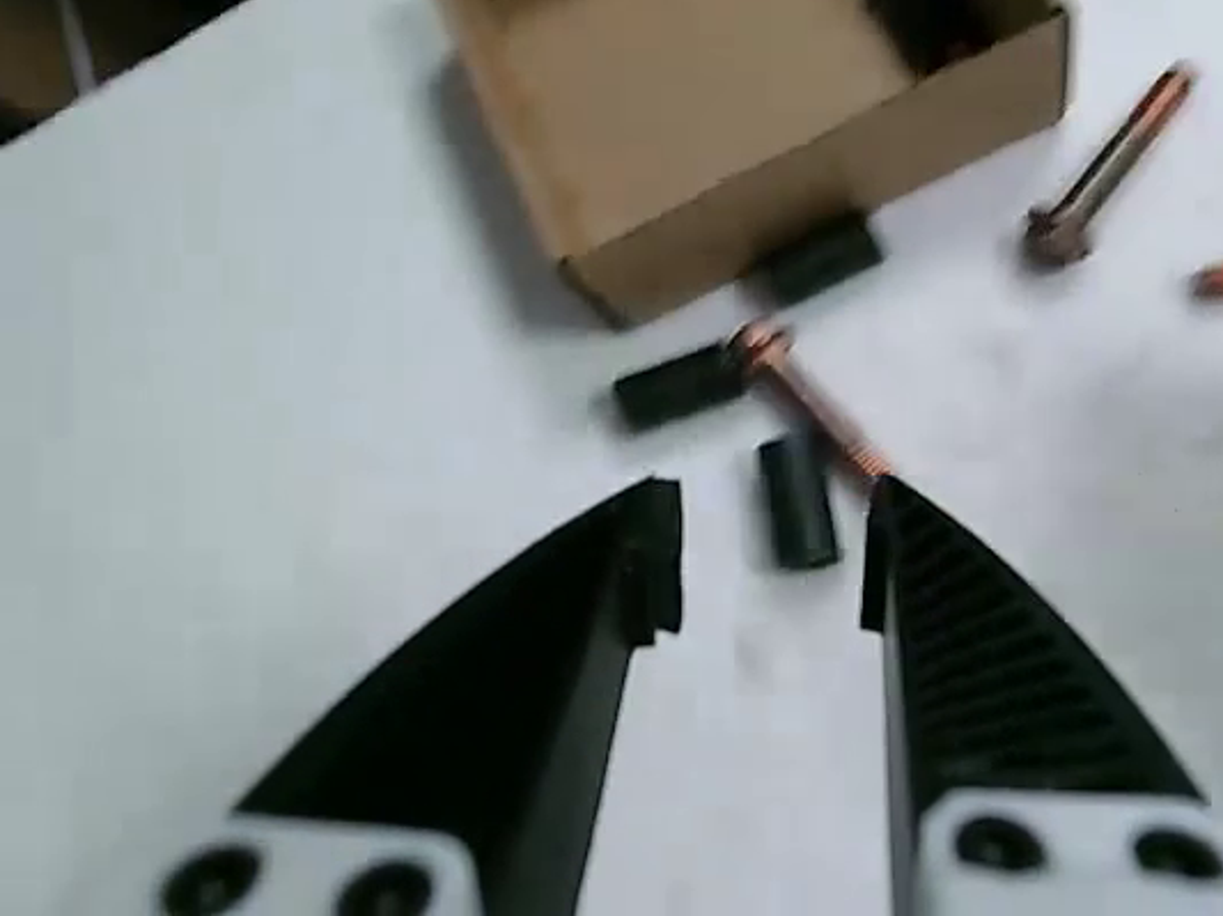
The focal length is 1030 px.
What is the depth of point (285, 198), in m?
0.363
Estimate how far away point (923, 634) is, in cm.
10.5
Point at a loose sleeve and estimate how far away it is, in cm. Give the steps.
Position in the image: (799, 497)
Opposite edges: (785, 435), (809, 569)
Span in pixels = √((809 - 785)² + (569 - 435)²) = 136 px
Physical span ≈ 3.6 cm
Depth = focal length · physical span / span in pixels = 1030 · 3.6 / 136 = 27.3 cm
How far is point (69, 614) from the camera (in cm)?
31.9
